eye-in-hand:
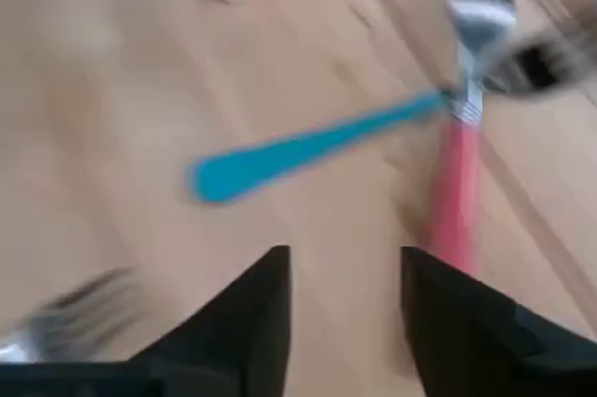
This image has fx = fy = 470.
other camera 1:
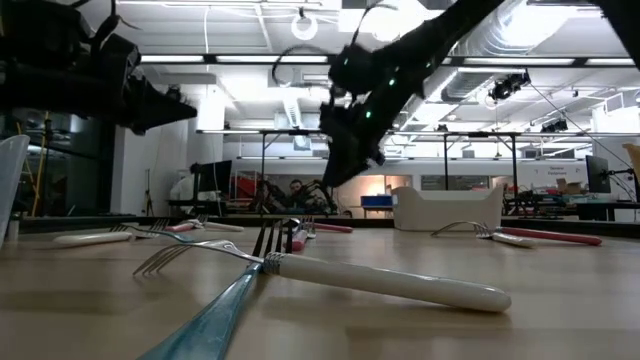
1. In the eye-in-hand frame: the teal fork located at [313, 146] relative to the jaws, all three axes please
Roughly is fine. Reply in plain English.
Should be 0.01 meters to the left, 0.00 meters up and 0.09 meters forward.
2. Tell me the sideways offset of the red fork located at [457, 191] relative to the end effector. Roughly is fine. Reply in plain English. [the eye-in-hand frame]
0.05 meters to the right to line up with the red fork located at [457, 191].
